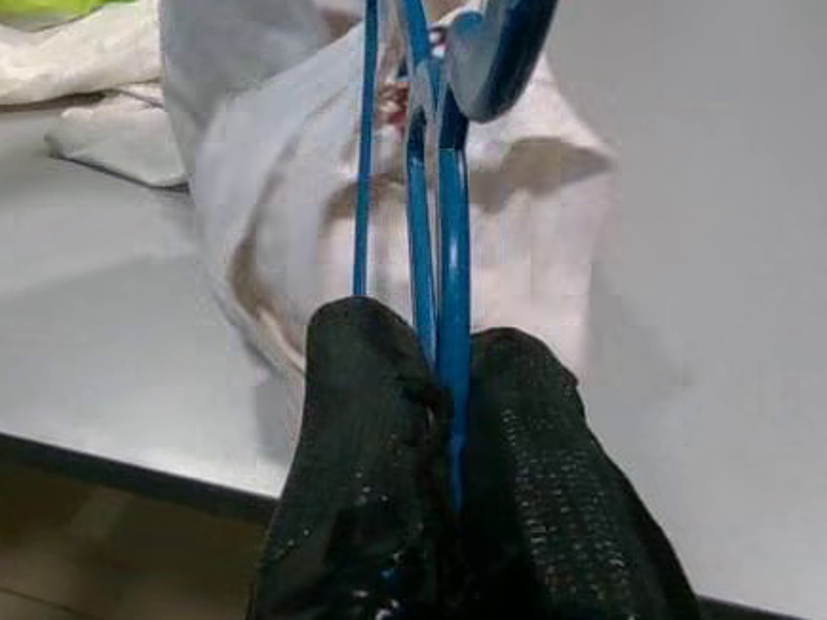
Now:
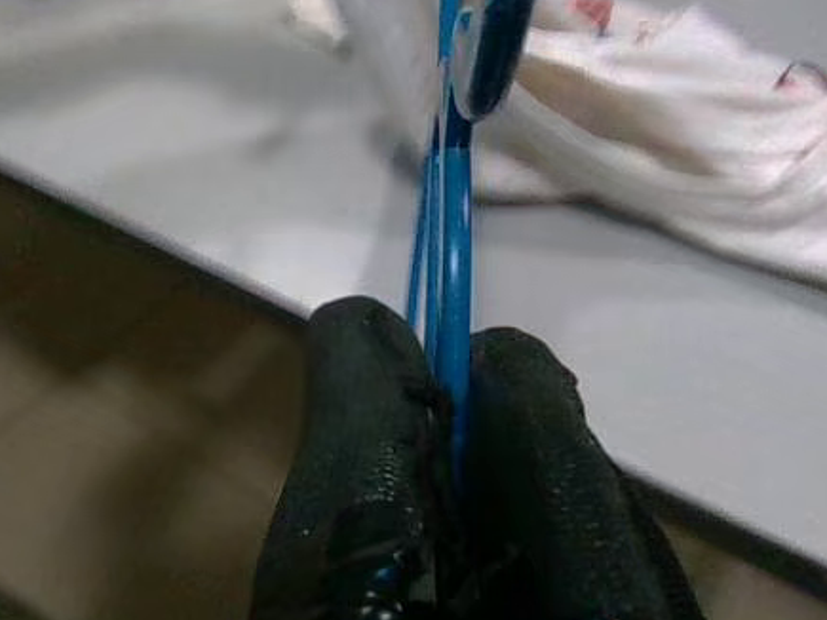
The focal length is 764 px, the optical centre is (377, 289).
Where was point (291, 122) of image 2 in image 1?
[55, 262]
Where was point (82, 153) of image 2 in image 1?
out of view
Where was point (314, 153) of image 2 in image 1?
[81, 288]
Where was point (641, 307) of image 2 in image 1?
hidden
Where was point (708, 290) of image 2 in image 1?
hidden
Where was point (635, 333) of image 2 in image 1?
hidden
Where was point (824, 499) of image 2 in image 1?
hidden
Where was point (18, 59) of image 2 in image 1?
out of view
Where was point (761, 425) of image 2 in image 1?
hidden
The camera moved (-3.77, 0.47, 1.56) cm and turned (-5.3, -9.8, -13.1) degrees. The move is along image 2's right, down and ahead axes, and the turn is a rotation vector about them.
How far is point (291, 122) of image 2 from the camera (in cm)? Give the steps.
Same point in image 1: (55, 262)
Lens distortion: small
Without the rotation = (55, 262) rotated by (5.3, 9.8, 13.1) degrees = (218, 140)
Shift in x = 218 − 291 = -73 px
Pixels from centre = 218 − 377 = -159 px
Depth = (focal length × move right − pixels from centre × move ahead) ÷ shift = (764 × (-3.77) − (-159) × 1.56) ÷ (-73) = (-2880.28 − (-248.04)) ÷ (-73) = -2632.24 ÷ (-73) = 36.1 cm
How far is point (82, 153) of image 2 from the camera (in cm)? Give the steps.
Same point in image 1: out of view, so can't triangulate
Depth ≈ 33.9 cm
